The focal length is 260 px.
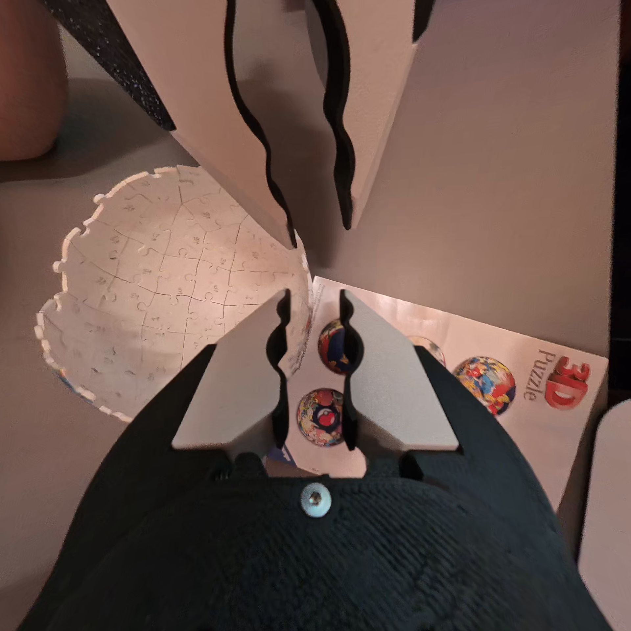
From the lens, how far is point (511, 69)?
0.19 meters

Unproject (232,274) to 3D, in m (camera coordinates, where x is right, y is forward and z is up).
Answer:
(-0.064, 0.203, 0.031)

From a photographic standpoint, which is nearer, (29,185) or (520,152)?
(520,152)

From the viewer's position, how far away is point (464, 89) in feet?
0.64

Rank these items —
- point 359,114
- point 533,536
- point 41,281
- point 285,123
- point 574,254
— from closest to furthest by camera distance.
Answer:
point 533,536 → point 359,114 → point 574,254 → point 285,123 → point 41,281

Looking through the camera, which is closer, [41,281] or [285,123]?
[285,123]

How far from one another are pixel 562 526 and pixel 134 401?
0.29 meters

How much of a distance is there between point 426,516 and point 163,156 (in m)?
0.29

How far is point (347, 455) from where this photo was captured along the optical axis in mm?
204

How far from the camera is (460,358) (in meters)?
0.19

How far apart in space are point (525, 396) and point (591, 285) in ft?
0.29

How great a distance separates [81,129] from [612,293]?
44.3cm

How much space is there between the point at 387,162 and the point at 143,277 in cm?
19.3

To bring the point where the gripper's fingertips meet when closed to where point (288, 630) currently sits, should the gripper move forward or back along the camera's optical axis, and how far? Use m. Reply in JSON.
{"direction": "back", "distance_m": 0.116}

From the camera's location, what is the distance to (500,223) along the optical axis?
190mm

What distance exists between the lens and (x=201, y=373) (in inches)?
3.20

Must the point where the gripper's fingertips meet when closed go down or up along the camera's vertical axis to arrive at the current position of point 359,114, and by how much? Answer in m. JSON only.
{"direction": "up", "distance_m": 0.048}

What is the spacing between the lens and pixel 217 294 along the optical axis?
206 millimetres

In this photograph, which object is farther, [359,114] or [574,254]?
[574,254]

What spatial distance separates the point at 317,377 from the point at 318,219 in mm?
124

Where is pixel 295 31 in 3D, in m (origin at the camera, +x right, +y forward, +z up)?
(-0.016, 0.211, 0.226)

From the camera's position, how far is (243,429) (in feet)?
0.22

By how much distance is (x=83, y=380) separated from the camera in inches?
4.64

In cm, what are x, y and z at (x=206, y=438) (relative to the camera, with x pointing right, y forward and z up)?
(-2.6, 6.4, -3.0)

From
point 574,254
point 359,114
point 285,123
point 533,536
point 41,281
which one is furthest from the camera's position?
point 41,281

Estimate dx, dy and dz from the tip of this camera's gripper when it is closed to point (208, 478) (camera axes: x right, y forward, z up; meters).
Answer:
(-0.023, -0.096, -0.049)

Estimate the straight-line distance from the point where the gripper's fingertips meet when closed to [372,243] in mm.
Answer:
78
